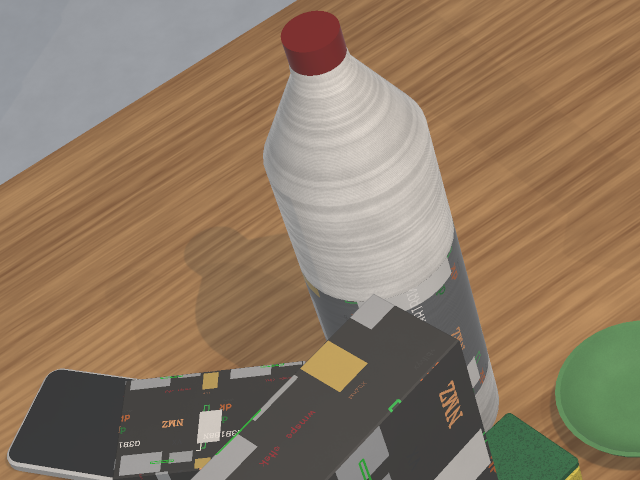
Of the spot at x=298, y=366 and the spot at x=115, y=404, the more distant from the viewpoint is the spot at x=115, y=404.
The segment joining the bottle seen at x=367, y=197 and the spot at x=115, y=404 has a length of 315 mm.
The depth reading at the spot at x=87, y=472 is 1188 mm.
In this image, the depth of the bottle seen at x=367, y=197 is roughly 975 mm.
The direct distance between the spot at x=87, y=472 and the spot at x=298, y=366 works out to 255 mm.
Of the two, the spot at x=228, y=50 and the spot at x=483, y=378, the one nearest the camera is the spot at x=483, y=378.
